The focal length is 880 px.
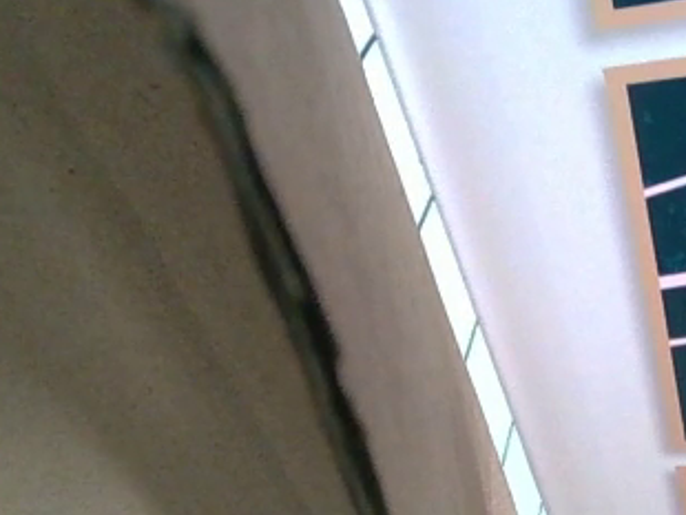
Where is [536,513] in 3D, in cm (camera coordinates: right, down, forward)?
(15.4, 20.5, 67.4)

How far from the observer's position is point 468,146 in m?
0.52

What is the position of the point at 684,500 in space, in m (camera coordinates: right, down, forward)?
(0.279, 0.199, 0.676)

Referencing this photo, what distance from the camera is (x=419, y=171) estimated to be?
51.6cm

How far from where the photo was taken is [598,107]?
47.8 centimetres

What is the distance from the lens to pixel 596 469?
2.243 ft

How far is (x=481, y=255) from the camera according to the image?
0.57 m

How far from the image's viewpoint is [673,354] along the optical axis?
0.58m

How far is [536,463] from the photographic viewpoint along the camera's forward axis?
0.70 meters

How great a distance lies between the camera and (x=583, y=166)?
50.5cm

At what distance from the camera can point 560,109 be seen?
486mm
